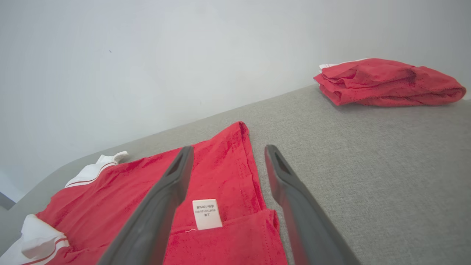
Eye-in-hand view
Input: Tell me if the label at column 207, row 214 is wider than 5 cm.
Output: no
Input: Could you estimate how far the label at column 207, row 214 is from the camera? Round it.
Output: 18 cm
